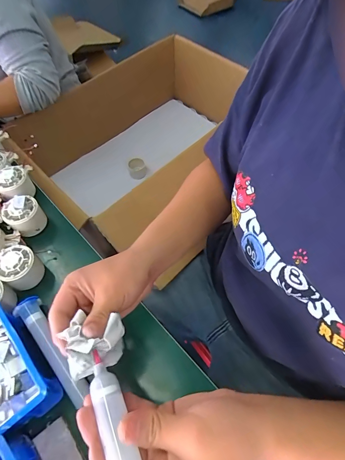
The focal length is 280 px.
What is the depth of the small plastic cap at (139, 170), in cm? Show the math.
Edge pixels: (138, 158), (138, 180)
Physical size: about 7.4 cm
Size in the image = 180 - 158 = 22 px
Distance = focal length * physical size / size in the image = 280 * 7.4 / 22 = 94.2 cm
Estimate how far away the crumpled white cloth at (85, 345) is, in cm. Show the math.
Edge pixels: (80, 309), (80, 379)
Physical size: about 6.9 cm
Size in the image = 379 - 309 = 70 px
Distance = focal length * physical size / size in the image = 280 * 6.9 / 70 = 27.6 cm
